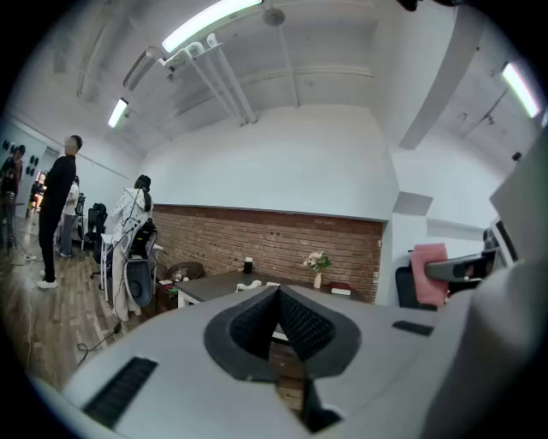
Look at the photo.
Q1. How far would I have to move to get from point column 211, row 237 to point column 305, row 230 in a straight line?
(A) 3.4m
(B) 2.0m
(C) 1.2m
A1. C

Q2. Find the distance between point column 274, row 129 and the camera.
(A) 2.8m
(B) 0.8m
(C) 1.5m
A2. C

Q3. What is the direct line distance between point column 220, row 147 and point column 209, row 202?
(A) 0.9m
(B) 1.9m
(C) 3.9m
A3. A

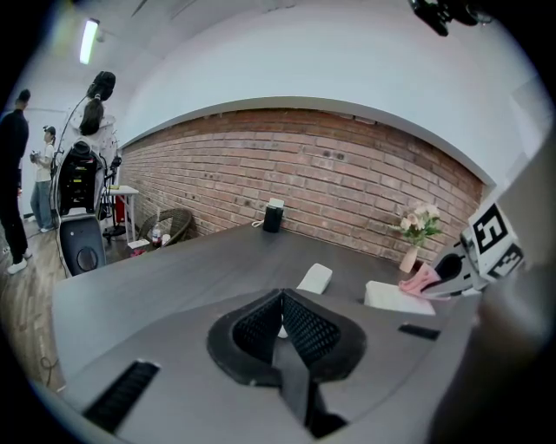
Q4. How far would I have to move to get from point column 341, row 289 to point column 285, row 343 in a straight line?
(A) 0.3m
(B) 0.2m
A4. B

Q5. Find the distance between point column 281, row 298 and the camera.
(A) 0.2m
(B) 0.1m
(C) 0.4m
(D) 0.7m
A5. B

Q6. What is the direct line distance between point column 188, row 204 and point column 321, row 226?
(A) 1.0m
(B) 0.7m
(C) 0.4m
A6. A

